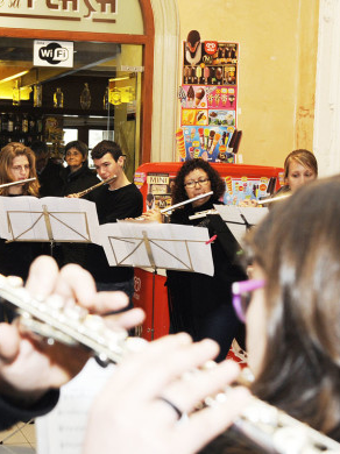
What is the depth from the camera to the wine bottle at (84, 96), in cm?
876.6
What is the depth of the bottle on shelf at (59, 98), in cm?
889.1
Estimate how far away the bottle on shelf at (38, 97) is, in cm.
882.0
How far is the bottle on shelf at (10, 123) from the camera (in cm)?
873.4
